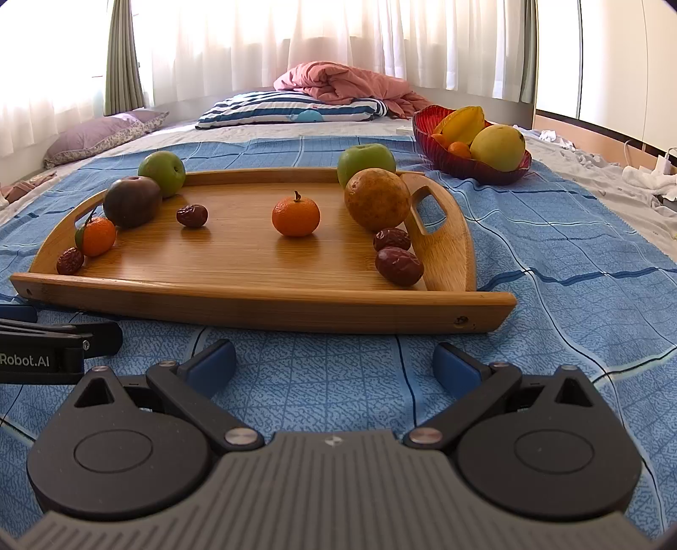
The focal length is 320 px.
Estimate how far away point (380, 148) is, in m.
0.28
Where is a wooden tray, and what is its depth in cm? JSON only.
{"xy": [233, 272], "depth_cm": 20.2}
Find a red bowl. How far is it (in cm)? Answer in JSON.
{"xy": [459, 166], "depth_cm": 41.6}
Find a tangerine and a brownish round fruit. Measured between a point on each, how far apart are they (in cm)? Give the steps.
Tangerine: pixel (295, 214), depth ≈ 22.8 cm
Brownish round fruit: pixel (377, 199), depth ≈ 22.4 cm
Offset in the image plane ≈ 6.1 cm
Depth offset = 22.8 - 22.4 = 0.4 cm
Straight-line distance = √(offset in the image plane² + depth offset²) = √(6.1² + 0.4²) = 6.1 cm
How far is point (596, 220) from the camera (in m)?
0.29
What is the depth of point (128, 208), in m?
0.25
